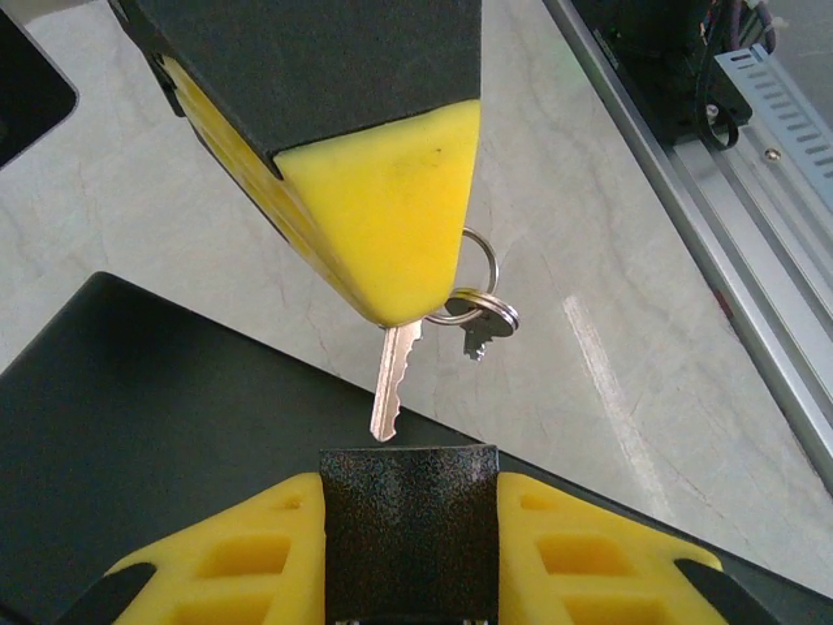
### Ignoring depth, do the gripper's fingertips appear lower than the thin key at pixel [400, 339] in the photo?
yes

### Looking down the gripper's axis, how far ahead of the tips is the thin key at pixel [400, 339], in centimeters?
about 1.7 centimeters

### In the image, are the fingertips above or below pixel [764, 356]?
below

